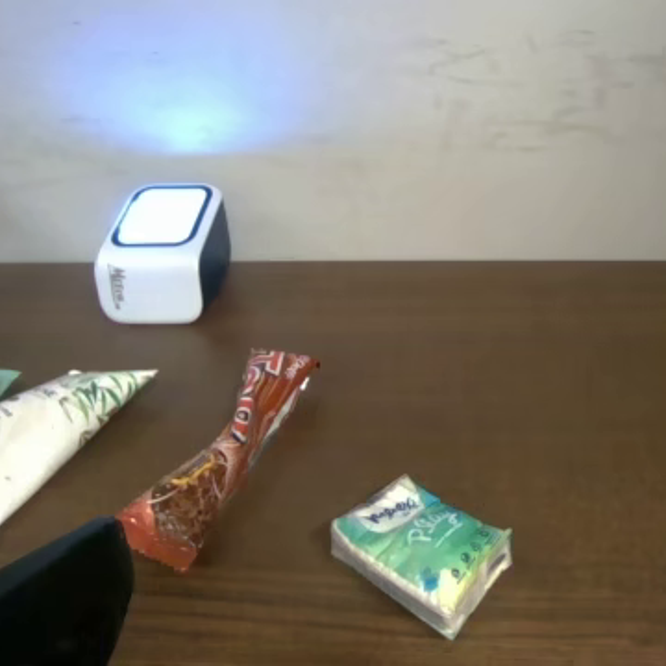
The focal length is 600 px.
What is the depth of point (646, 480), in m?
0.356
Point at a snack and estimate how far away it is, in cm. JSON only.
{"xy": [169, 518], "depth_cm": 30.5}
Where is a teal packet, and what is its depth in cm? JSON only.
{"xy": [431, 554], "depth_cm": 26.9}
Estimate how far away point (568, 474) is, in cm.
36.0
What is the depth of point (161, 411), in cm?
41.9
